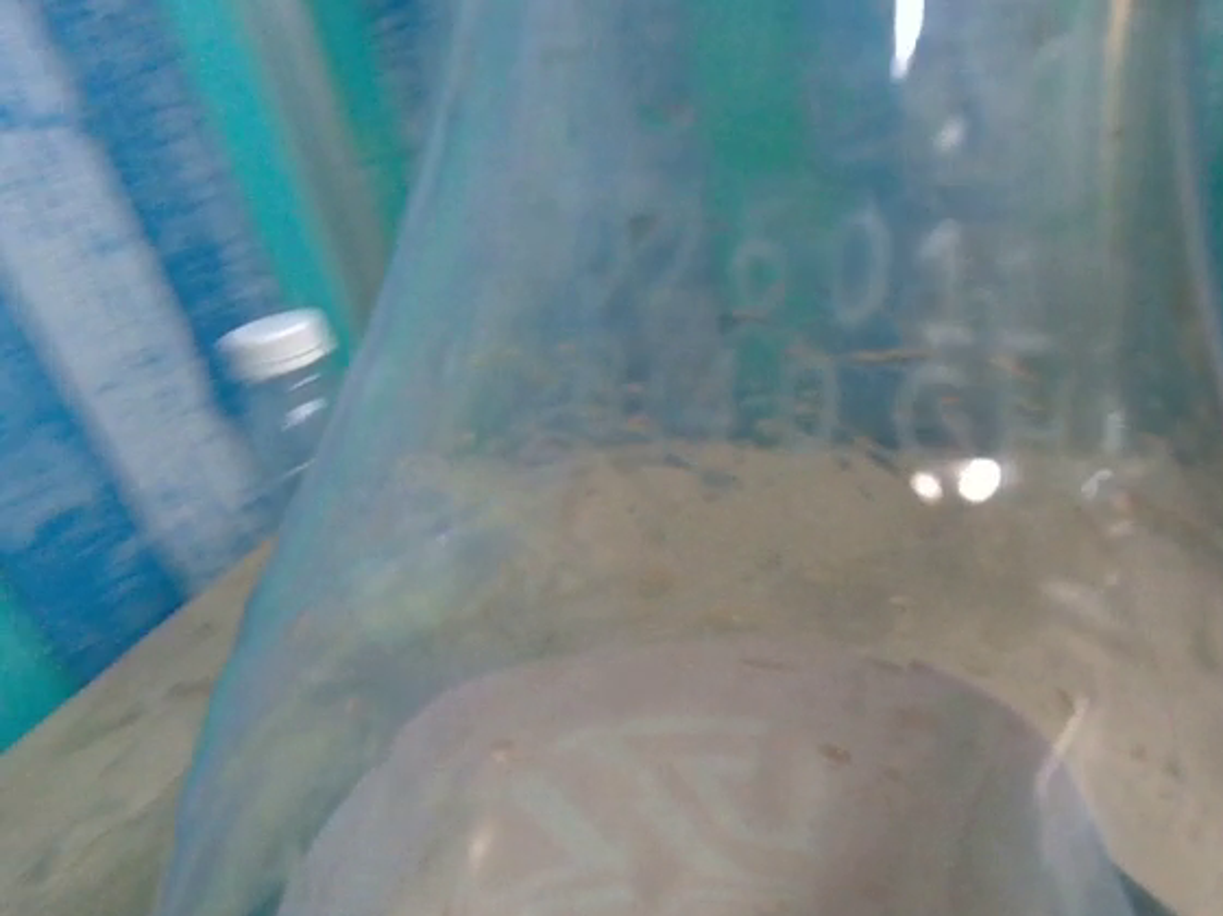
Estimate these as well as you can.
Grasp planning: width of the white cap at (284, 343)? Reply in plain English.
Edge to edge, the white cap at (284, 343) spans 4.4 cm.
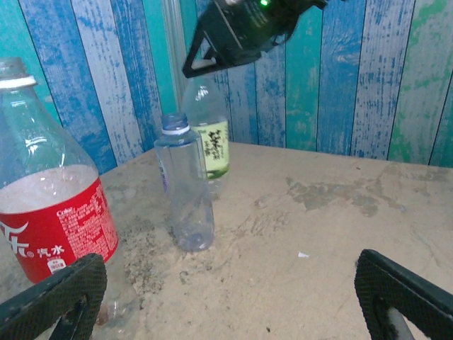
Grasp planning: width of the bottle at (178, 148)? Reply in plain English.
Edge to edge, the bottle at (178, 148) spans 5.1 cm.
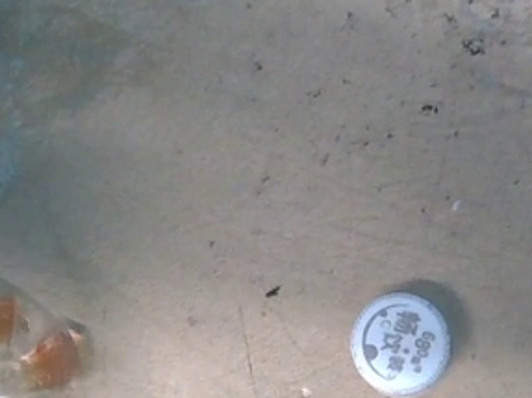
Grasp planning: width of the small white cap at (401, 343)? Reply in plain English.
Edge to edge, the small white cap at (401, 343) spans 2.9 cm.
